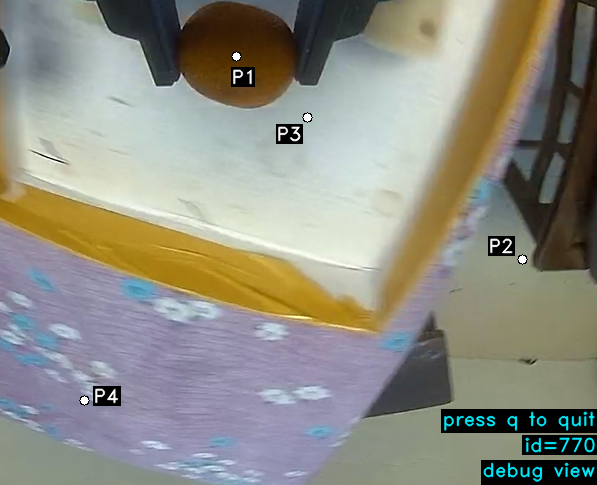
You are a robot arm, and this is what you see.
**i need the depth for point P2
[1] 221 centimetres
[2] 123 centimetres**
[2] 123 centimetres

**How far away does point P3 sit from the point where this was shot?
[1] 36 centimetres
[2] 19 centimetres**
[2] 19 centimetres

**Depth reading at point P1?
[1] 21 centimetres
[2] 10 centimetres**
[2] 10 centimetres

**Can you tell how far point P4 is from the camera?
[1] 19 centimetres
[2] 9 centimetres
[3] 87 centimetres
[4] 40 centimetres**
[4] 40 centimetres

